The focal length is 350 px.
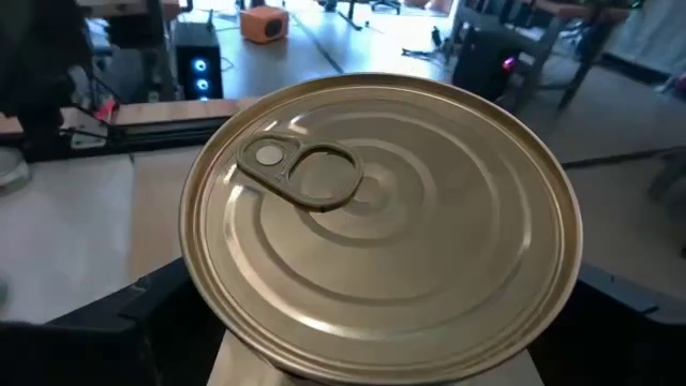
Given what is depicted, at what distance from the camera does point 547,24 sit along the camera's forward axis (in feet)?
8.70

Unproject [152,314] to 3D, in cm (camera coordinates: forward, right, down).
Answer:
(6.1, -3.3, 2.2)

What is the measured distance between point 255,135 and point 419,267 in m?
0.06

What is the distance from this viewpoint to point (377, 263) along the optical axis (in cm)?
8.1

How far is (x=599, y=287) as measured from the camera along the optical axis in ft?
0.23

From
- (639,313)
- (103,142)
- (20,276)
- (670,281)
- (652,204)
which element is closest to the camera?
(639,313)

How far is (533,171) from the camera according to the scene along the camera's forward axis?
0.09m

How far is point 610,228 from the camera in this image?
6.564 ft

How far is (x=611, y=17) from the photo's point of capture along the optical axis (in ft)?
8.86

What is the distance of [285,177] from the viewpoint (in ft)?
0.30

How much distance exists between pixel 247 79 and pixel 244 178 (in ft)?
10.23

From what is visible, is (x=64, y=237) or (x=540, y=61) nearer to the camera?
(x=64, y=237)

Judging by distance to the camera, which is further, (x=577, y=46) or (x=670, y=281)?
(x=577, y=46)

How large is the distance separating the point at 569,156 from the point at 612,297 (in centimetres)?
309.4

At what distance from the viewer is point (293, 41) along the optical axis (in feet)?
12.36

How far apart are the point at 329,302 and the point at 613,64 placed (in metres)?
5.41

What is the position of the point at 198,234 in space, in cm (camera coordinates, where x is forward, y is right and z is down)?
(7.9, -3.2, 1.0)

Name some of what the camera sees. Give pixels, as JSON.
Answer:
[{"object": "pull-ring lid", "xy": [382, 219]}]
